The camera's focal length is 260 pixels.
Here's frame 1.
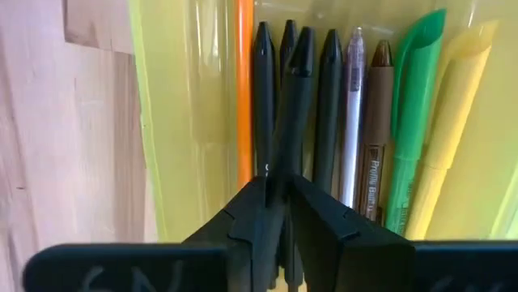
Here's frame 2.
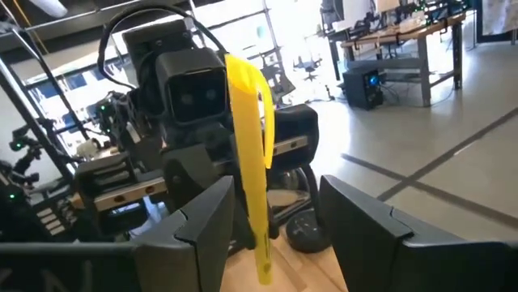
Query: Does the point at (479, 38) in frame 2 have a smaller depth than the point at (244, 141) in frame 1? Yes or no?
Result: No.
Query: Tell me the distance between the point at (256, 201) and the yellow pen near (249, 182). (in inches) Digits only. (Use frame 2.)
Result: 0.5
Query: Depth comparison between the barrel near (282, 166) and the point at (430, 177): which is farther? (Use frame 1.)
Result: point at (430, 177)
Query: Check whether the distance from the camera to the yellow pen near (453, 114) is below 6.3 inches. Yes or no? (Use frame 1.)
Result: Yes.
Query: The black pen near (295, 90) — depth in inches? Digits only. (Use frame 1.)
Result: 3.6
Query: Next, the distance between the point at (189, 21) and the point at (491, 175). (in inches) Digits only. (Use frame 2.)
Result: 91.3
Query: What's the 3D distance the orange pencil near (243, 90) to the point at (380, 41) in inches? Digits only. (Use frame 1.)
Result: 2.5
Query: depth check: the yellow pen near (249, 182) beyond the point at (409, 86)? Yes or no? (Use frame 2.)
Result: No.
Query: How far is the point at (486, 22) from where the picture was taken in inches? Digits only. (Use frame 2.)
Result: 145.3
